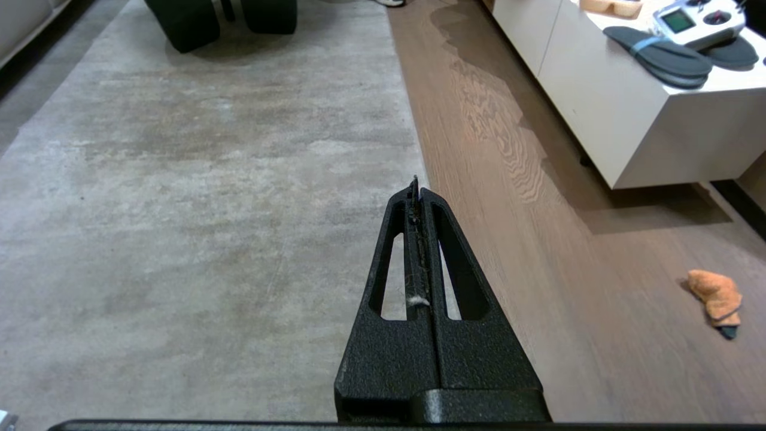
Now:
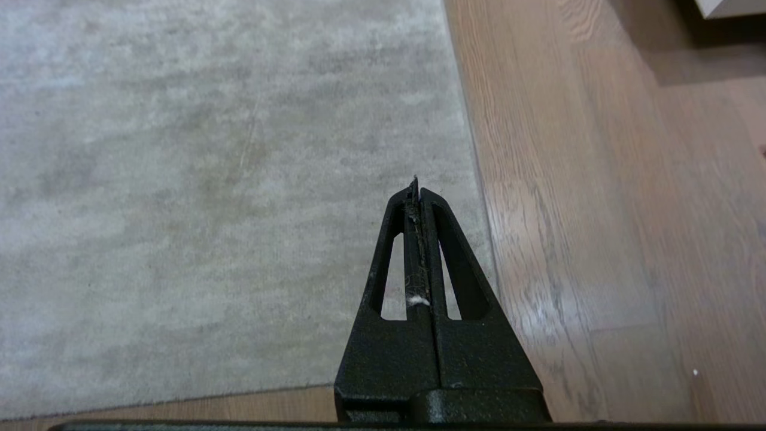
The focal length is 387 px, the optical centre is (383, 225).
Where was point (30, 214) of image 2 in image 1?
[91, 329]
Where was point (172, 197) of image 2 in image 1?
[209, 317]
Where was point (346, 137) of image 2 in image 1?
[352, 271]
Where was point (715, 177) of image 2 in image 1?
[646, 303]
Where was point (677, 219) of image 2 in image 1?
[621, 337]
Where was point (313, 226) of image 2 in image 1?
[324, 342]
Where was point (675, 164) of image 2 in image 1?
[613, 292]
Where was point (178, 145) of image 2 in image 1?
[219, 275]
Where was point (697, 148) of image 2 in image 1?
[628, 280]
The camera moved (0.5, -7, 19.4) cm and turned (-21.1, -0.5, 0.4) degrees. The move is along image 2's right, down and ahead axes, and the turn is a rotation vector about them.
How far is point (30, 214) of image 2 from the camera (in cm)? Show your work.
Same point in image 1: (91, 329)
Lens distortion: small
Corrected for the turn = (91, 329) rotated by (21.1, 0.5, -0.4) degrees = (105, 186)
Parallax in x = 105 - 30 = 75 px
Pixels from centre = 105 - 383 = -278 px
Depth = (focal length * move right - pixels from centre * move ahead) / parallax = (387 * 0.5 - (-278) * 19.4) / 75 = (193.5 - (-5393.2)) / 75 = 5586.7 / 75 = 74.5 cm
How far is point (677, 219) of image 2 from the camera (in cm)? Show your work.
Same point in image 1: (621, 337)
Lens distortion: small
Corrected for the turn = (621, 337) rotated by (21.1, 0.5, -0.4) degrees = (617, 190)
Parallax in x = 617 - 677 = -60 px
Pixels from centre = 617 - 383 = 234 px
Depth = (focal length * move right - pixels from centre * move ahead) / parallax = (387 * 0.5 - 234 * 19.4) / (-60) = (193.5 - 4539.6) / (-60) = -4346.1 / (-60) = 72.4 cm
